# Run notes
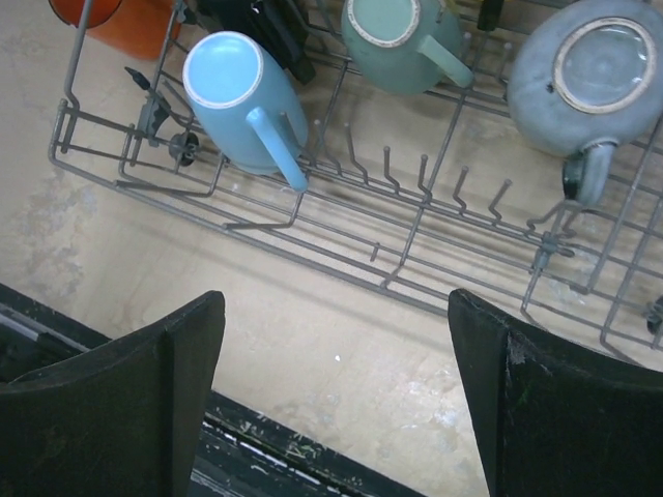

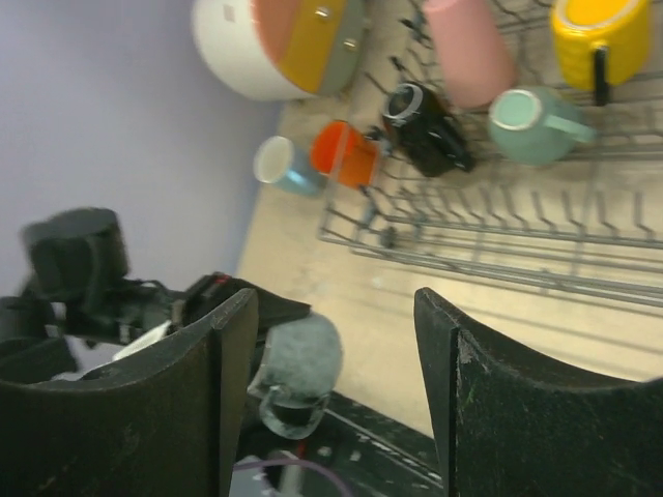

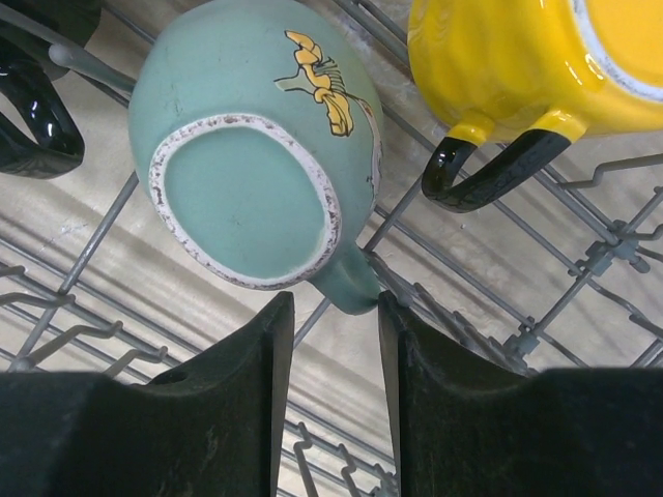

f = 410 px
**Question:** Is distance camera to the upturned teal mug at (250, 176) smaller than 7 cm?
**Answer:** No.

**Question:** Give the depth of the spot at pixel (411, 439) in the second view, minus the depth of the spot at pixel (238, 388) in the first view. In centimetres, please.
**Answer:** 8.8 cm.

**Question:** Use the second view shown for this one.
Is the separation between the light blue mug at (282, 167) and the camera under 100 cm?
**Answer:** Yes.

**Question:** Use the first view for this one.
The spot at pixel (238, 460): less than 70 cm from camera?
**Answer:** Yes.

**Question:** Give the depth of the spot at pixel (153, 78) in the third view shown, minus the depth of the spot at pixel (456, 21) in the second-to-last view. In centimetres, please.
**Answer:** -35.3 cm.

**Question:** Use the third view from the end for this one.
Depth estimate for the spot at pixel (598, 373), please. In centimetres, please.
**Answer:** 7.1 cm.

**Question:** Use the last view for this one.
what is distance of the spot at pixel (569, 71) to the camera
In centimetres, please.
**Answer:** 10.2 cm.

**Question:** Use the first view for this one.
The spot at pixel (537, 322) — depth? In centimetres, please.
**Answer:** 37.7 cm.

